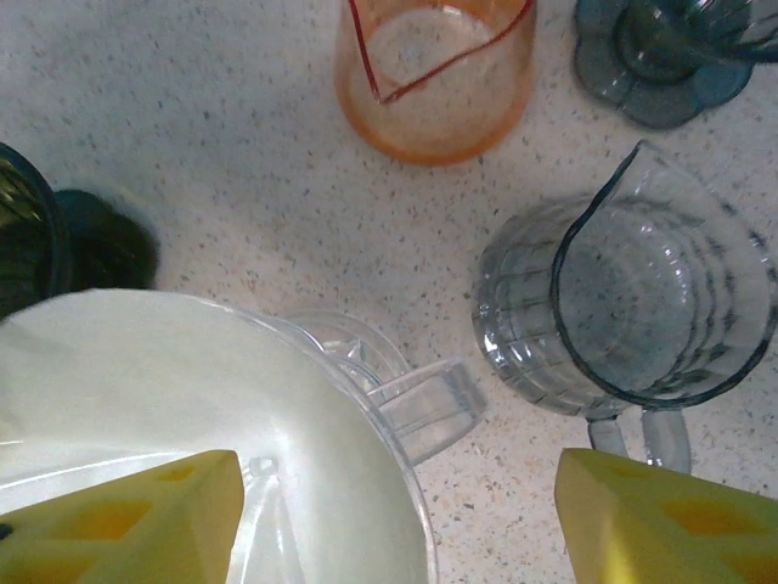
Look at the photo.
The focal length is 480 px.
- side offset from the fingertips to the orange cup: 2.0cm to the right
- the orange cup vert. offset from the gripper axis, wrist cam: 6.1cm up
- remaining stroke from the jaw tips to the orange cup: 21.9cm
